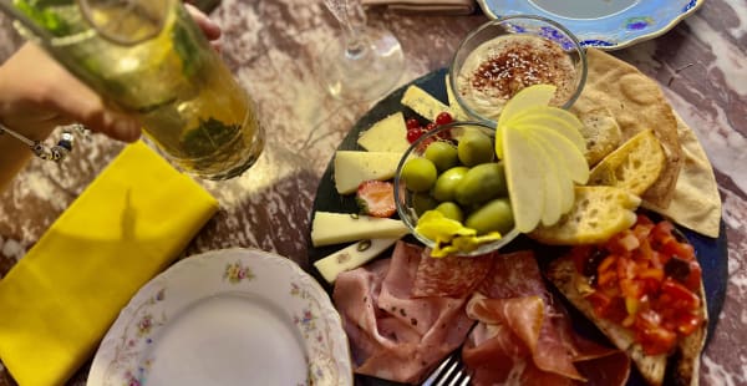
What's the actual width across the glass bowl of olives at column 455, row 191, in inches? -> roughly 3.5 in
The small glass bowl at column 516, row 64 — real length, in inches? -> roughly 4.0 in
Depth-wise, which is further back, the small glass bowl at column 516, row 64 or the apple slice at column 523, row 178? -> the small glass bowl
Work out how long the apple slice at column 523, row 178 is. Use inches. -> roughly 2.6 in
